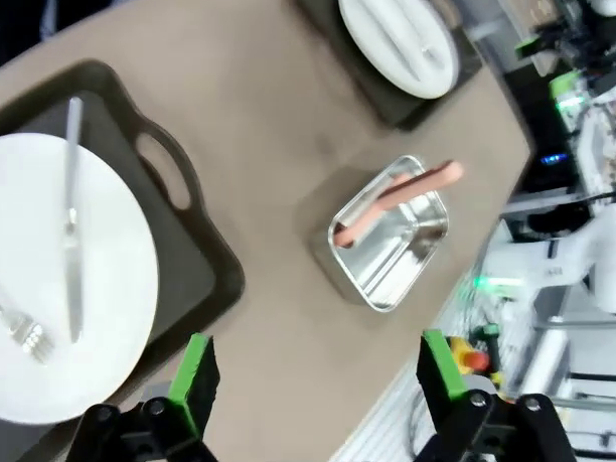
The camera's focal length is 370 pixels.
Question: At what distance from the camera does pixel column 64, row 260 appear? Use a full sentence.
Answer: From the lens, pixel column 64, row 260 is about 27.1 cm away.

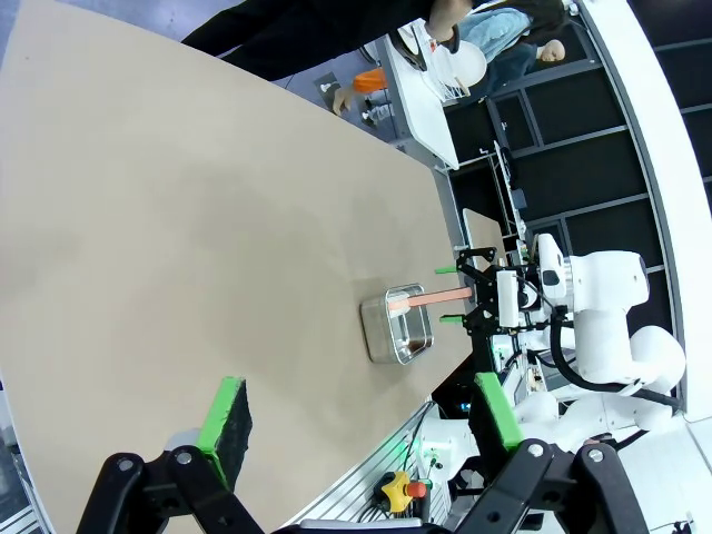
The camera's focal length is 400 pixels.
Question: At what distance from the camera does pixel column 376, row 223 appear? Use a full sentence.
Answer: From the lens, pixel column 376, row 223 is about 78.6 cm away.

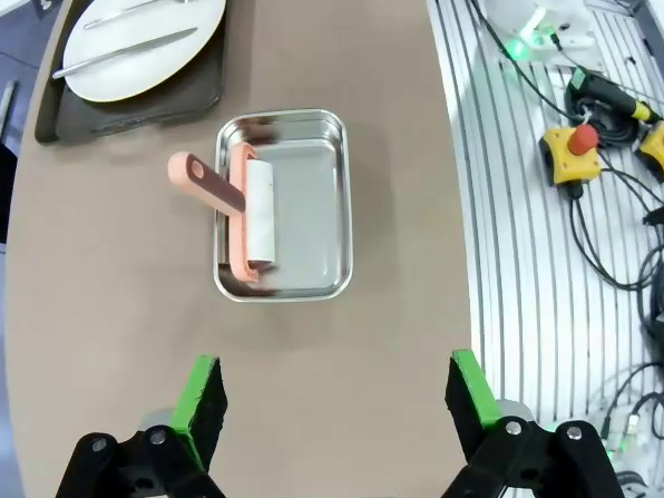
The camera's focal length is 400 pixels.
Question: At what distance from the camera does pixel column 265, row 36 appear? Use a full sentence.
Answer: From the lens, pixel column 265, row 36 is about 46.0 cm away.

